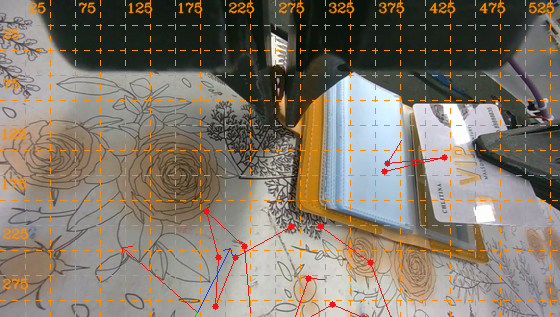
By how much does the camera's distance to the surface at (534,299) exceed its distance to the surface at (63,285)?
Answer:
13.4 centimetres
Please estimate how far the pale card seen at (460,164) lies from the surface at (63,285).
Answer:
19.7 centimetres
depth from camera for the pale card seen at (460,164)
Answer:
16.8 centimetres
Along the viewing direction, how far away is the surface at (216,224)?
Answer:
12.1 centimetres
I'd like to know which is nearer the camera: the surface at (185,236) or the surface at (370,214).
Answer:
the surface at (185,236)
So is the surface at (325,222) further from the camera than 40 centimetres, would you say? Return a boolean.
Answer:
false
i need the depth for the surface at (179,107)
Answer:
13.0 centimetres
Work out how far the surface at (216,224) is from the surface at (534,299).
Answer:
26.5 centimetres
